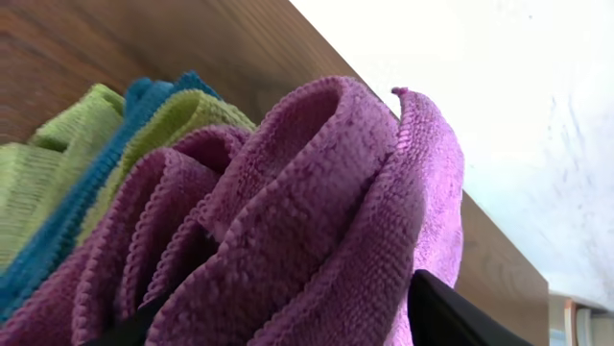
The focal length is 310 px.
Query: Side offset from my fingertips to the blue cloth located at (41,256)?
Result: Left 9.5 centimetres.
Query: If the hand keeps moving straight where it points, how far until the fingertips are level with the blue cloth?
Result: ~1.5 centimetres.
